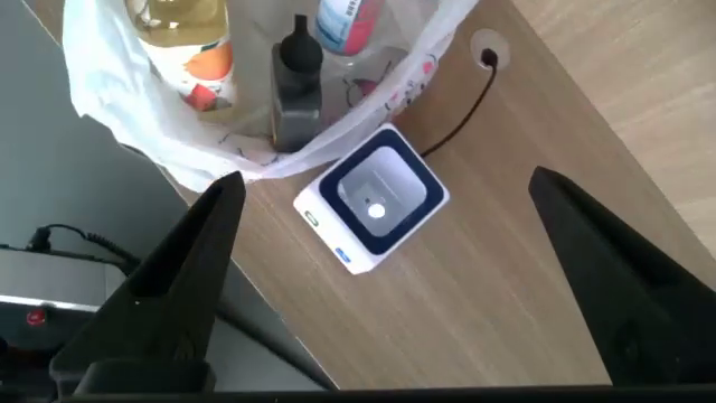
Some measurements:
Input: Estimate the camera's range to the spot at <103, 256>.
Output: 74.6 cm.
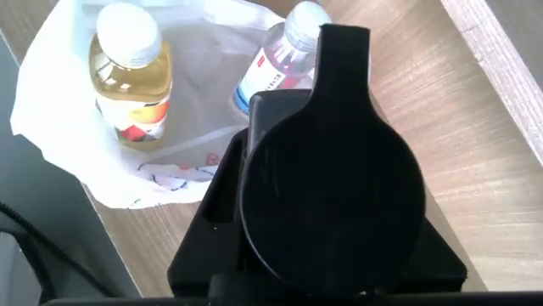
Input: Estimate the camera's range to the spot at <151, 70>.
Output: 22.4 cm.
